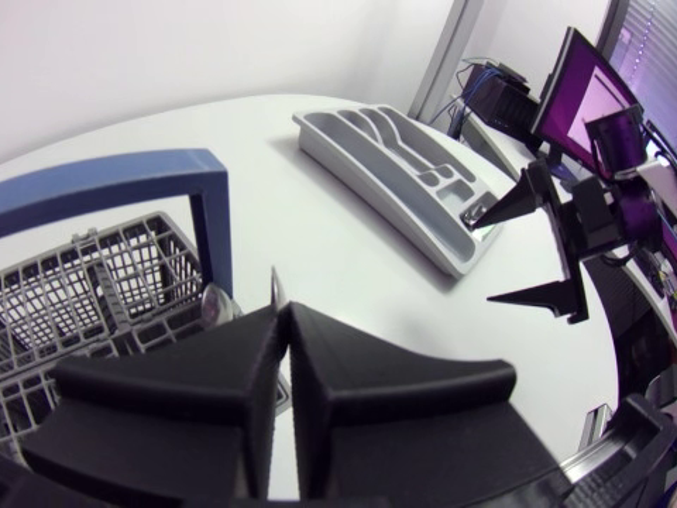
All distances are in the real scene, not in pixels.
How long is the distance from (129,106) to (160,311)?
1.593ft

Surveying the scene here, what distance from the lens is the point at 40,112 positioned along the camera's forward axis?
293mm

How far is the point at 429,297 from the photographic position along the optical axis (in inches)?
15.32

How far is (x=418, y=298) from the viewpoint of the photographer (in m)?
0.381

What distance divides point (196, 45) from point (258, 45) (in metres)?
0.149

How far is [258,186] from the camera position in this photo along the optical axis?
1.375 ft

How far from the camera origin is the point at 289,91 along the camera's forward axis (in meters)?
0.719

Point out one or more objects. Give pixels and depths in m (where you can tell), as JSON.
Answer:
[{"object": "thin dark strip", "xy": [275, 287]}, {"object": "blue handle", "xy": [59, 198], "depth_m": 0.057}]

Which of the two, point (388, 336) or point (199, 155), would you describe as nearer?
point (199, 155)

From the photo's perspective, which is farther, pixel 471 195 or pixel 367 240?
pixel 471 195

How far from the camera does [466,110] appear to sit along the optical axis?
117.9cm

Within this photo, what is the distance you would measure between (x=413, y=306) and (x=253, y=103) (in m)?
0.507

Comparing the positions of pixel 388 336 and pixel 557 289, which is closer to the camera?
pixel 557 289

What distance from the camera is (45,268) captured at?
130 millimetres

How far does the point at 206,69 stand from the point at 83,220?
1.288 ft

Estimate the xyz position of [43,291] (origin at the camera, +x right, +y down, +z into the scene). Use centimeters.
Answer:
(-15.8, 2.5, 11.8)

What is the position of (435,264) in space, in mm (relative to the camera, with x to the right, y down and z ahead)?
(134, 16, 428)

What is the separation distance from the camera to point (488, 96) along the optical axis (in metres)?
1.068
